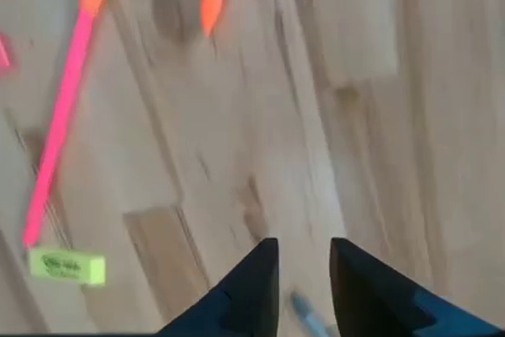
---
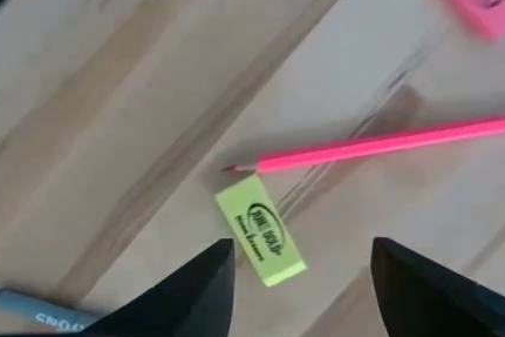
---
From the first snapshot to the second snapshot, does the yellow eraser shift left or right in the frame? right
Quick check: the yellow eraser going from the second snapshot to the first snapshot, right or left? left
